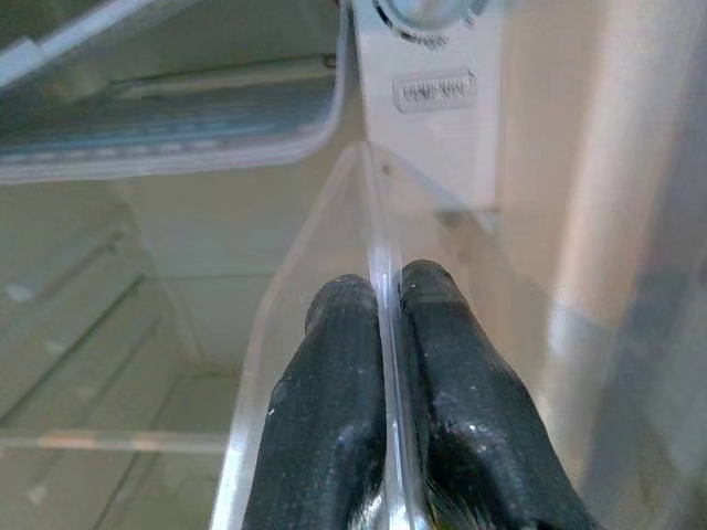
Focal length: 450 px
[request] Is pixel (454, 99) out past 30 cm from the camera? (yes/no)
[reply] No.
[request] what is distance of pixel (365, 284) to the camera
[centimetres] Digits only.
[reply] 8.6
[request] Is the camera more than 31 cm away from pixel (500, 131)? (yes/no)
[reply] No.
[request] Tell me how far into the scene pixel (102, 281) sits, measured from the camera. [centimetres] Digits only.
[reply] 45.9
